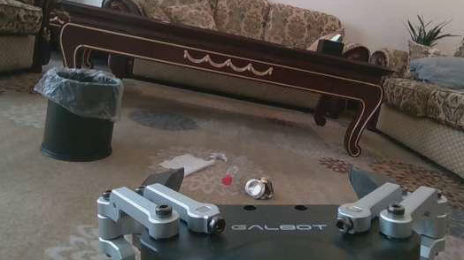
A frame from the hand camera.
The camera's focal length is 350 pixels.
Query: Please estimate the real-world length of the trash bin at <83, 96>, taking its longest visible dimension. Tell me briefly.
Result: 313 millimetres end to end.
